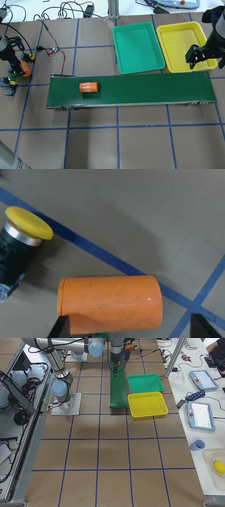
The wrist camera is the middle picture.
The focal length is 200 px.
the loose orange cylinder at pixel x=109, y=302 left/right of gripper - Left
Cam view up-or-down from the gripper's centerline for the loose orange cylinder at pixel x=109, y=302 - Up
